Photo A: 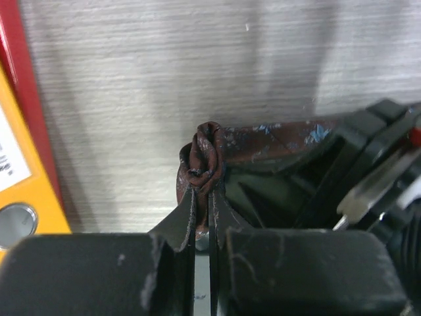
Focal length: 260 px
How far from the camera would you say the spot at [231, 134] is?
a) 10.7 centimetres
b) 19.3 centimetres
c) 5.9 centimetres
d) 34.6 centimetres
b
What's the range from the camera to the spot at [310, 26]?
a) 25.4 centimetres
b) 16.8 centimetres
b
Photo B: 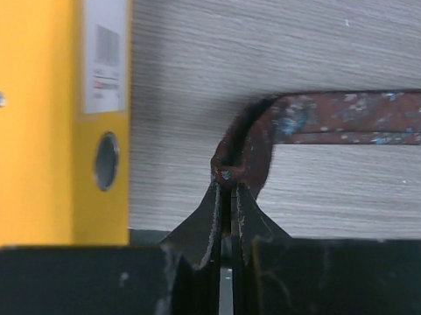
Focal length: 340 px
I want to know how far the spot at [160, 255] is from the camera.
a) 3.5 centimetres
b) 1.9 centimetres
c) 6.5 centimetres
a
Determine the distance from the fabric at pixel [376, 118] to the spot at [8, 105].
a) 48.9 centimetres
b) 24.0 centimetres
b
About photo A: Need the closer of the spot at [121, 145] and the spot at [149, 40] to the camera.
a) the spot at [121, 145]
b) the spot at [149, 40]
b
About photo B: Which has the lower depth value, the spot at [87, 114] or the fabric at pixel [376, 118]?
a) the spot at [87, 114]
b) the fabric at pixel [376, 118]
a
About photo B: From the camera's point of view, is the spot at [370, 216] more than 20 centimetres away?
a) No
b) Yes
b
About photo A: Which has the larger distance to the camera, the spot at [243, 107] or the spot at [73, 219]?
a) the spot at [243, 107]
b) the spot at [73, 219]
b
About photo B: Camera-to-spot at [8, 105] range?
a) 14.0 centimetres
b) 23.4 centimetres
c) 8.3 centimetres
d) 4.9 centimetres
a
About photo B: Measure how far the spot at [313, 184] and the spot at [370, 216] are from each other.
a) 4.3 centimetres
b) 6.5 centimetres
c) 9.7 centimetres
b
